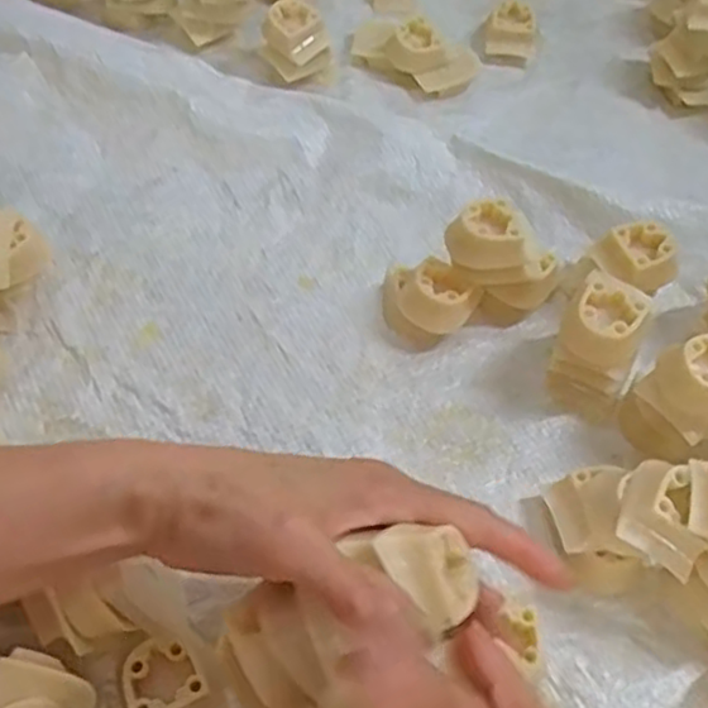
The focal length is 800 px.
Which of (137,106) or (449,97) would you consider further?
(449,97)

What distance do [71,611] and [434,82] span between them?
1.357 ft

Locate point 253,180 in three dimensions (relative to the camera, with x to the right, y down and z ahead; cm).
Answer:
(-6.2, -10.7, 49.8)

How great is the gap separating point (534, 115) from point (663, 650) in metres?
0.360

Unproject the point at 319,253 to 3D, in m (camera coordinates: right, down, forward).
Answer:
(-0.020, -0.058, 0.471)

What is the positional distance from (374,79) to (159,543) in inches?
15.79

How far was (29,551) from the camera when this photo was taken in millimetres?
262

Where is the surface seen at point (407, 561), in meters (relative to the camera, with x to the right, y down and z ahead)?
(0.018, 0.068, 0.259)

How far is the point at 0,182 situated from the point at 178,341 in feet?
0.533

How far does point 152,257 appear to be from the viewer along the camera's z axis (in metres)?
0.463

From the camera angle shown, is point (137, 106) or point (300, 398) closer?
point (300, 398)

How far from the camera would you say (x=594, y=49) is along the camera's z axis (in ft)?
1.977

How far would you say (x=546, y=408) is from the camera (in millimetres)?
421

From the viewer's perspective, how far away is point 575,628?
35.2 centimetres

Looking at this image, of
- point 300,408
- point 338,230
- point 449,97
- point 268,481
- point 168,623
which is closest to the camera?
point 268,481

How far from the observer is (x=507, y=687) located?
0.865ft

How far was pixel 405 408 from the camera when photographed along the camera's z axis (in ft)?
1.358

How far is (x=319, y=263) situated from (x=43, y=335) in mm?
155

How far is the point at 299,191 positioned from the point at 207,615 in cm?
26.0

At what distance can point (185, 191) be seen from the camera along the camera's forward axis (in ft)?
1.625

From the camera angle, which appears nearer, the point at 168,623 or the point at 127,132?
the point at 168,623

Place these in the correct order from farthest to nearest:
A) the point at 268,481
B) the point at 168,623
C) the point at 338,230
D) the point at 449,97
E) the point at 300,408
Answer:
the point at 449,97
the point at 338,230
the point at 300,408
the point at 168,623
the point at 268,481

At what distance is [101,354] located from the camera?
1.394 feet
